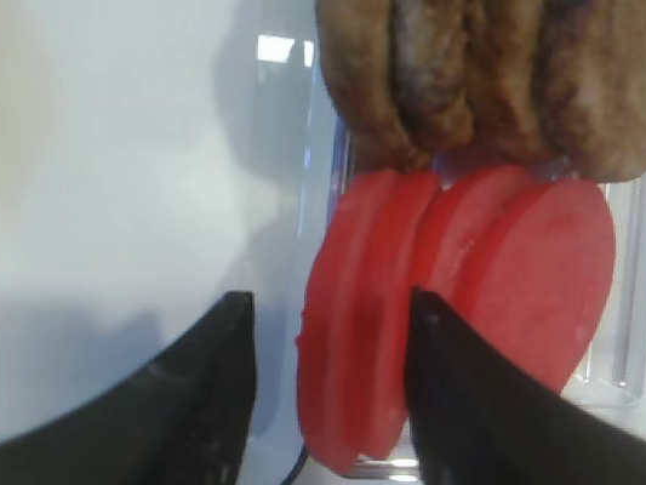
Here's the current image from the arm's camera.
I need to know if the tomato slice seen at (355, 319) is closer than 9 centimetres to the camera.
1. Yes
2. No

2.

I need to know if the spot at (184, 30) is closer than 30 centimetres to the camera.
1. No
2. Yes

2.

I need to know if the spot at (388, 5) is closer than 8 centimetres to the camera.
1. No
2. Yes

1.

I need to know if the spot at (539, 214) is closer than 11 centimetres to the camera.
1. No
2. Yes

1.

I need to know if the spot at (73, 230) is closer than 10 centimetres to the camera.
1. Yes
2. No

2.

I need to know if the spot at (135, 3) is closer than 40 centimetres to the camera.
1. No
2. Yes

2.

